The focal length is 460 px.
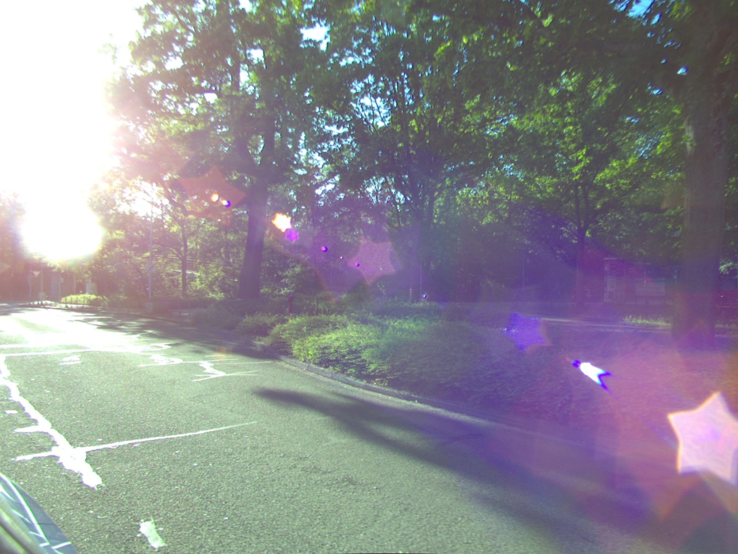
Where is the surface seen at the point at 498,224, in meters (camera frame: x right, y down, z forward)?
(8.69, -3.40, 30.29)

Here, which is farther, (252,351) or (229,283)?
(229,283)

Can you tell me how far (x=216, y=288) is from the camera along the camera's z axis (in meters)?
34.6

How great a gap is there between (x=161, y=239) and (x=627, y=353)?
118 feet

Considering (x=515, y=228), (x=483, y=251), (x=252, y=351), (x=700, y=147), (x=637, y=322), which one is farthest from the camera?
(x=483, y=251)

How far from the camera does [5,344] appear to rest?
15854 mm

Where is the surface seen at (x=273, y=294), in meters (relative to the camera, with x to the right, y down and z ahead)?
(-7.01, 1.26, 34.29)

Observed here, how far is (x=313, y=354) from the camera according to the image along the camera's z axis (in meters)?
9.40

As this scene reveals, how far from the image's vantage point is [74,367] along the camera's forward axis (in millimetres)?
10588

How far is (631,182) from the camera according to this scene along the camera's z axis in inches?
630

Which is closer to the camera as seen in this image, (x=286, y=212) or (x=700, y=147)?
(x=700, y=147)

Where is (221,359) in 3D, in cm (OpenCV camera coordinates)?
(-371, 202, 1181)

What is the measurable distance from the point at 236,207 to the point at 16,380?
65.6 feet

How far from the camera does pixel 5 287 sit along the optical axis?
260 ft

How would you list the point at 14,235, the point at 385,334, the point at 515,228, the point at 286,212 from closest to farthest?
1. the point at 385,334
2. the point at 515,228
3. the point at 286,212
4. the point at 14,235

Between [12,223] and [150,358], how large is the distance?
78.8 metres

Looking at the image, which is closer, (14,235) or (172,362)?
(172,362)

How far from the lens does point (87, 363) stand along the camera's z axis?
1137cm

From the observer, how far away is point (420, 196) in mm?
17502

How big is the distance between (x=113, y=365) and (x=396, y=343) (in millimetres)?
6793

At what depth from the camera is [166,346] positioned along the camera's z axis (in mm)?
14935

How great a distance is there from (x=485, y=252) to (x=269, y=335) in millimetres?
21640

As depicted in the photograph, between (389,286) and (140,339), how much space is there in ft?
70.8
